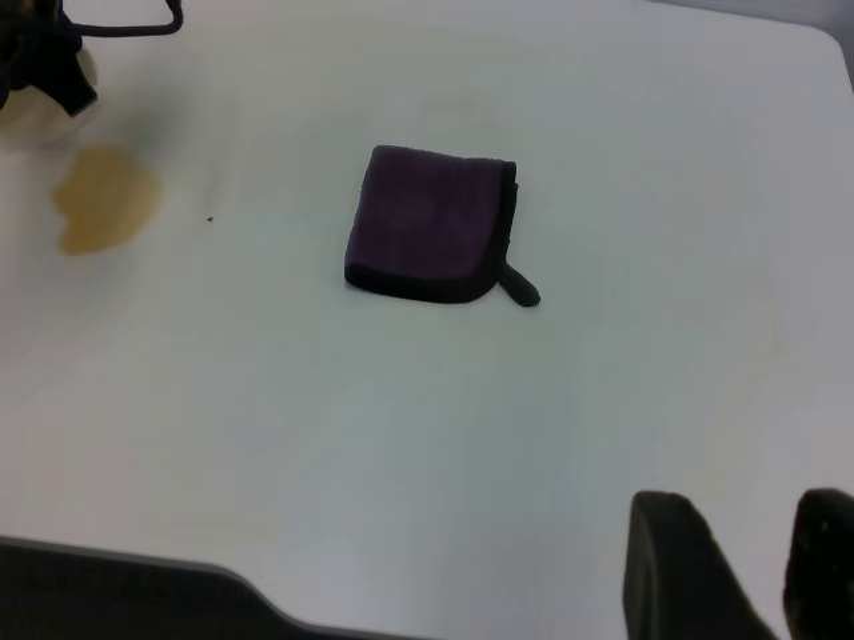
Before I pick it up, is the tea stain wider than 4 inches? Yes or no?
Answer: no
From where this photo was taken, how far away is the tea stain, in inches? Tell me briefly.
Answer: The z-distance from the camera to the tea stain is 23.1 inches.
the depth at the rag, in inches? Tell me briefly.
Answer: In camera coordinates, the rag has a depth of 22.8 inches.
